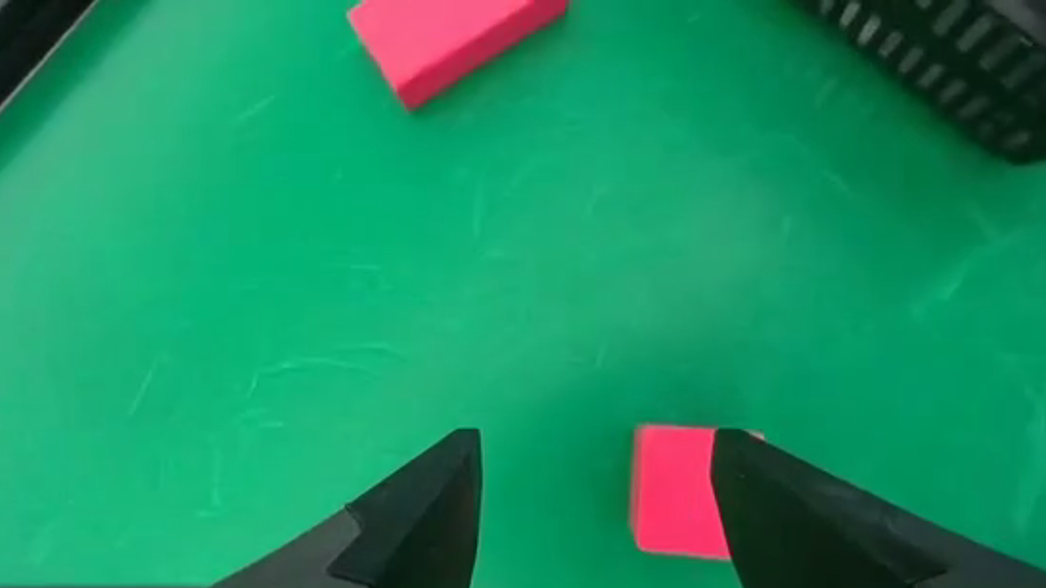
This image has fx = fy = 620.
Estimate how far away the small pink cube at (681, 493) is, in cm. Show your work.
Real size ≈ 3.6 cm
Opposite edges: (681, 428), (681, 554)
Apparent size = 554 - 428 = 126 px
Depth = focal length * real size / apparent size = 620 * 3.6 / 126 = 17.7 cm
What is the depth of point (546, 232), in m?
0.195
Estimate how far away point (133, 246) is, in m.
0.206
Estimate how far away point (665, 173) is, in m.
0.194
